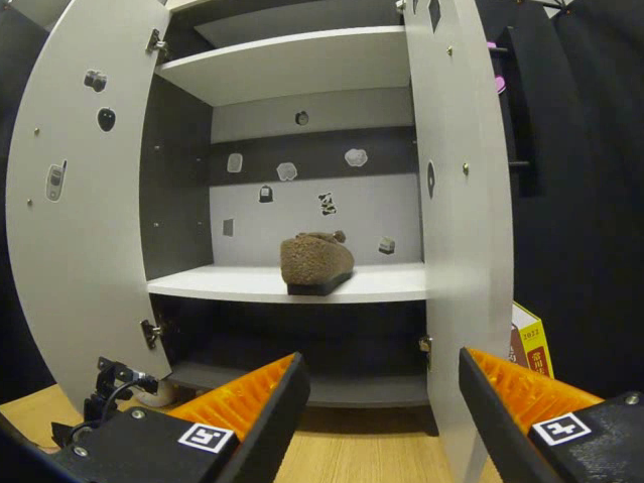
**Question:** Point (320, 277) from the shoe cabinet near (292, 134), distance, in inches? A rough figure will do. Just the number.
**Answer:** 18

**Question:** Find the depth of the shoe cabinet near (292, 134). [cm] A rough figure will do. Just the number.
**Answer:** 73

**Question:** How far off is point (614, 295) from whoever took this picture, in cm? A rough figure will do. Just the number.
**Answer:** 64

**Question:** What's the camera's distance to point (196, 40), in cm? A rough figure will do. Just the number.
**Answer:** 58

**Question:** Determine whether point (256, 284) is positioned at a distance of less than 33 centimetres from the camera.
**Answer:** No.

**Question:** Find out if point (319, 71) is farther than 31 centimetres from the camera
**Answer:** Yes.

